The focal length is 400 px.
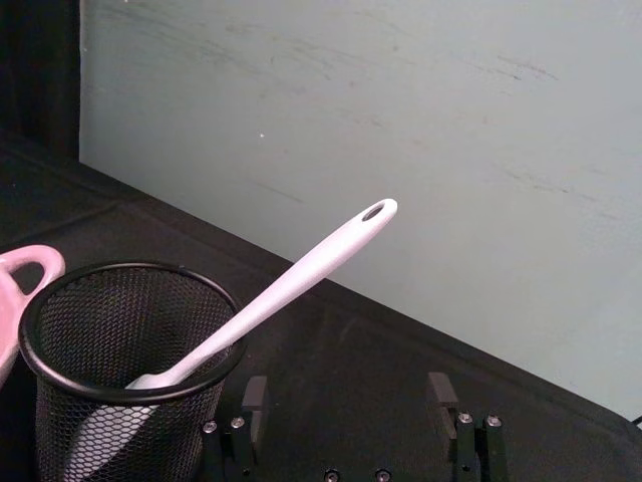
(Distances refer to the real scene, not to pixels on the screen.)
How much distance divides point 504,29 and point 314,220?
43.0 cm

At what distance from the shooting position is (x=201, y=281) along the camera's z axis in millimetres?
208

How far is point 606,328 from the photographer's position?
26.38 inches

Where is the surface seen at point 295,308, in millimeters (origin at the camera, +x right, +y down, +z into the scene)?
(-24, 63, 378)

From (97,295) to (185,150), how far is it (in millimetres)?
661

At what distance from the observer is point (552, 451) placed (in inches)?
12.77

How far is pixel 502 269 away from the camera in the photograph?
0.688 meters

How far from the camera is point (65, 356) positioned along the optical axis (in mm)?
183

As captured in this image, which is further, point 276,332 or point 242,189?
point 242,189

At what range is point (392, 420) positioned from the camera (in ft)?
0.993

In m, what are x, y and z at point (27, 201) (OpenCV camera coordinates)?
(-0.293, -0.041, 0.391)

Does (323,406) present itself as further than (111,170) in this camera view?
No

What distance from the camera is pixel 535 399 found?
36.9cm

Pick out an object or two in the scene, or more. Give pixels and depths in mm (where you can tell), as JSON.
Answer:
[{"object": "black mesh cup", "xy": [111, 402]}, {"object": "white spoon", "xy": [290, 287], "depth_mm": 165}]

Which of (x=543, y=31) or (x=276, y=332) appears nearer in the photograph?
(x=276, y=332)

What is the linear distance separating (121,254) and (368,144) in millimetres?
450

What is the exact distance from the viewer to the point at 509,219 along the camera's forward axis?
655 millimetres

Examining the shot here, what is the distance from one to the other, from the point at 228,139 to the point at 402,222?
366 millimetres
